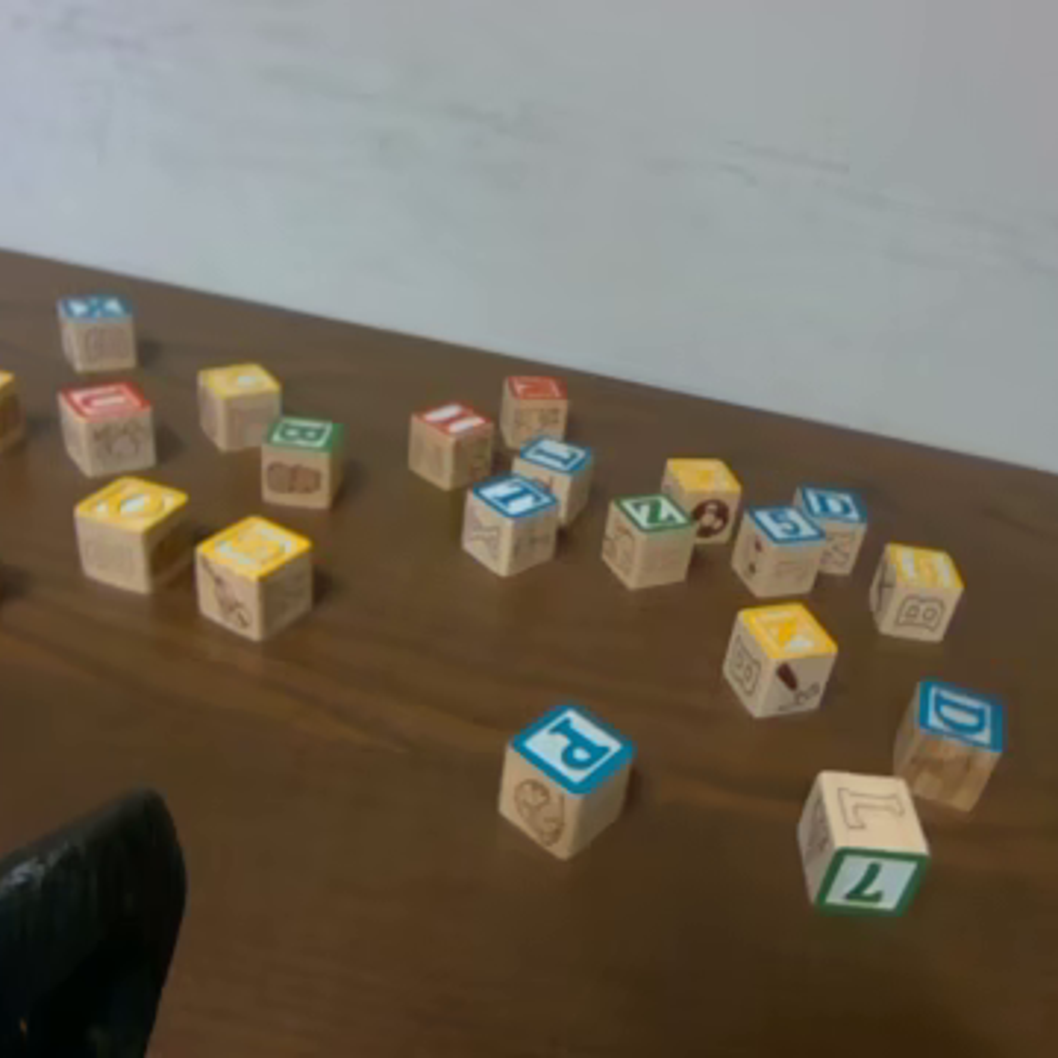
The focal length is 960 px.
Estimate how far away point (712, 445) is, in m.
0.569
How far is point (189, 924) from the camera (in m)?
0.256
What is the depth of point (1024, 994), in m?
0.286
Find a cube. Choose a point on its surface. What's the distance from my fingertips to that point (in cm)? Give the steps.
Where the fingertips would meet: at (650, 875), depth ≈ 9.5 cm
Cube: at (565, 753), depth ≈ 29.2 cm
Ahead = object depth − fingertip depth = 29.2 − 9.5 = 19.7 cm
Right of the fingertips ≈ -2.6 cm
Down from the fingertips ≈ 3.5 cm
Distance = √(ahead² + right² + down²) = √(19.7² + (-2.6)² + 3.5²) = 20.2 cm
